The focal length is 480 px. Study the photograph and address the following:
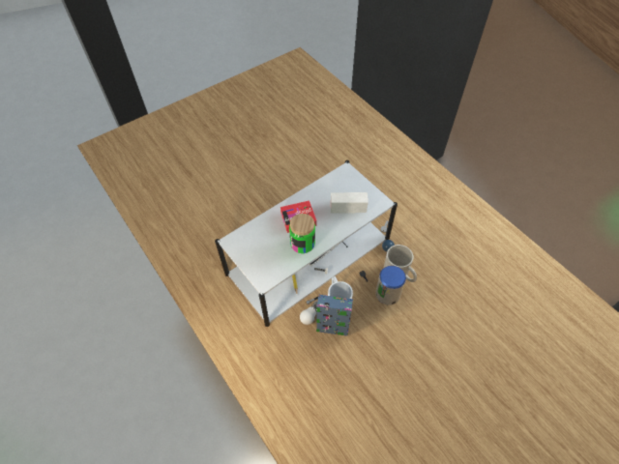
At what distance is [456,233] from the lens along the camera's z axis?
154.9 centimetres

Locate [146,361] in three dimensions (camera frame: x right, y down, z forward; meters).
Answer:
(-0.744, 0.590, 2.179)

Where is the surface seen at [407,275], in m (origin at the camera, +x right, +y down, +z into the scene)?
(0.295, 0.132, 1.432)

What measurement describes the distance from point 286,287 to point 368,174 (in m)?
0.533

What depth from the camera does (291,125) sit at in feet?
6.037

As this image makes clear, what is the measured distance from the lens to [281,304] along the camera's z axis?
4.592 feet

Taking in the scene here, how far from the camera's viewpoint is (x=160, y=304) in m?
2.339

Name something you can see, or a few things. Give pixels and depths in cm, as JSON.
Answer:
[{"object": "mug", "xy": [400, 258], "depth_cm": 147.0}, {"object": "block", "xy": [348, 202], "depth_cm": 132.6}, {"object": "can", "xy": [390, 284], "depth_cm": 132.0}, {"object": "jar", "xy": [302, 233], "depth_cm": 120.8}]

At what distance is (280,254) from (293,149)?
0.604 meters

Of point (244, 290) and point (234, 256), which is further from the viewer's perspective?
point (244, 290)

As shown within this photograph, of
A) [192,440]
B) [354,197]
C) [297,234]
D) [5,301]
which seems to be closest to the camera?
[297,234]

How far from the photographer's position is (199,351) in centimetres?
220.4

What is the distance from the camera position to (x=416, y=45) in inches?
91.78

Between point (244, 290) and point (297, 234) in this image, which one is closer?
point (297, 234)

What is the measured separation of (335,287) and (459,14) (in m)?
1.390

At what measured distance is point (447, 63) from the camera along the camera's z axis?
2222 mm

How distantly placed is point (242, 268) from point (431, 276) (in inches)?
23.10

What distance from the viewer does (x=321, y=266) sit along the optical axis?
1.472m
